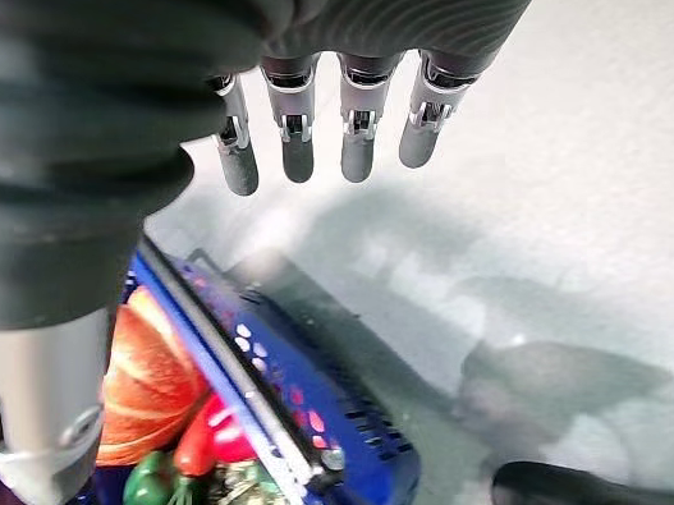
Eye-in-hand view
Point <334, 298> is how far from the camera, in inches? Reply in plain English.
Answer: The camera is separated from point <334, 298> by 24.1 in.
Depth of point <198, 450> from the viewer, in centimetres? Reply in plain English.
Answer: The z-distance from the camera to point <198, 450> is 41.4 cm.
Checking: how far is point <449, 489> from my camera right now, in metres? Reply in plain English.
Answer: The camera is separated from point <449, 489> by 0.491 m.
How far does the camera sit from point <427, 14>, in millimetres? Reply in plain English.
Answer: The range from the camera to point <427, 14> is 80 mm.
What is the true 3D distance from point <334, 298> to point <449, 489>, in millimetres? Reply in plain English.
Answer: Straight-line distance, point <334, 298> to point <449, 489>: 288 mm.
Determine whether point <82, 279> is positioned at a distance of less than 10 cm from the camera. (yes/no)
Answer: yes
